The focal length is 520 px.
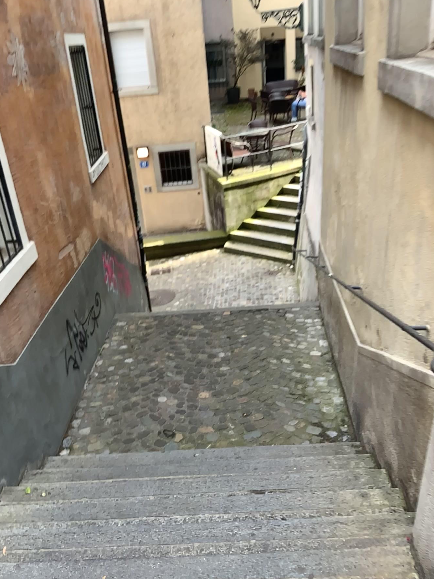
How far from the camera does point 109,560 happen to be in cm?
223

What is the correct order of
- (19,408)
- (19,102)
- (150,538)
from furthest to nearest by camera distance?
(19,102), (19,408), (150,538)

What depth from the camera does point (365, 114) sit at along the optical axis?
316 centimetres

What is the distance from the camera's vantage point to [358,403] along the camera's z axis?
3.80 meters

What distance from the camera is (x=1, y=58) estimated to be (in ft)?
12.0

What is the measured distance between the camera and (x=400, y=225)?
257cm

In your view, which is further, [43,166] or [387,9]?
[43,166]

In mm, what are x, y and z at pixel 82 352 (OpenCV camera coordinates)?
(-1278, 596, 4946)

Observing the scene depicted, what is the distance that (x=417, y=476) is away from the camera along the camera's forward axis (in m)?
2.35

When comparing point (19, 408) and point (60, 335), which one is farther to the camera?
point (60, 335)

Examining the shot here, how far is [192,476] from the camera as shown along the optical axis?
10.7 feet

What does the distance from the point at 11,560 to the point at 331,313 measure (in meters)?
3.47

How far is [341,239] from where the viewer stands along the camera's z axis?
14.6 feet

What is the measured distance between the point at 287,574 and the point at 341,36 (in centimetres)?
408

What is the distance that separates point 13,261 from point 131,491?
5.51ft

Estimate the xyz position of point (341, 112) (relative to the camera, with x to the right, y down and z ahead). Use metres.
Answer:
(1.01, -1.43, 4.24)

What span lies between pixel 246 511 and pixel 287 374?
2.29 metres

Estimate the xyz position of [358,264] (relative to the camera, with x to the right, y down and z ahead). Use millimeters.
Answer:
(1000, -178, 3697)

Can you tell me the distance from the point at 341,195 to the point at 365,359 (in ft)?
5.04

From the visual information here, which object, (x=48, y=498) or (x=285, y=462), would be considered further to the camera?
(x=285, y=462)

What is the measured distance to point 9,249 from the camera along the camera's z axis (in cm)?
359

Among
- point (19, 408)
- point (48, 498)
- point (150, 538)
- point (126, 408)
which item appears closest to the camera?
point (150, 538)

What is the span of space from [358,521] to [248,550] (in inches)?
22.0
